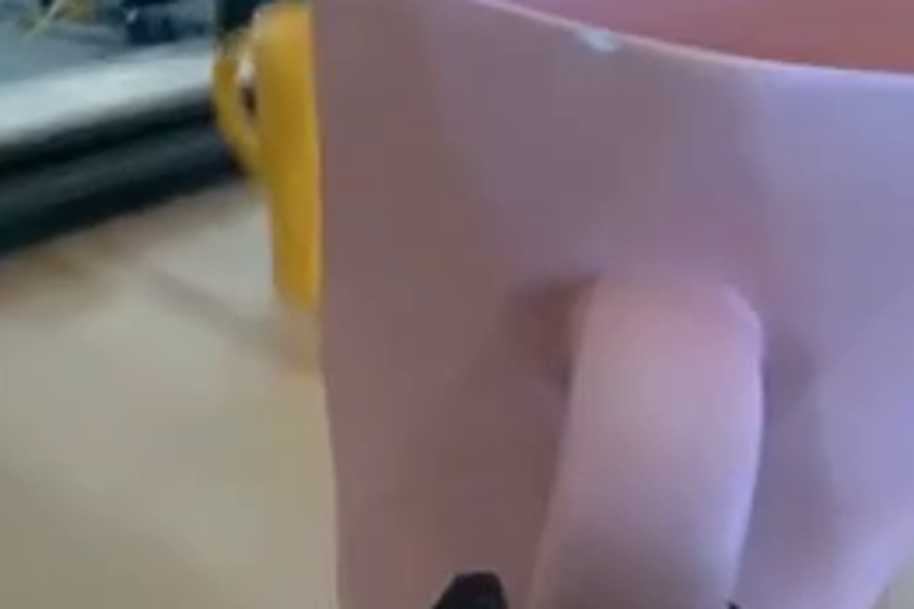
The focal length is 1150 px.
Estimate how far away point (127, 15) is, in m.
3.66
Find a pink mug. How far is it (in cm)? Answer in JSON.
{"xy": [747, 120], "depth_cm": 8.6}
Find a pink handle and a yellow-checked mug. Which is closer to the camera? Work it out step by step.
Pink handle: pixel (646, 523), depth ≈ 8.1 cm
Yellow-checked mug: pixel (274, 127), depth ≈ 39.7 cm
Depths: 8.1 < 39.7
Answer: pink handle
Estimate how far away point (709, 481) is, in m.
0.08
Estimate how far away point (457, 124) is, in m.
0.10
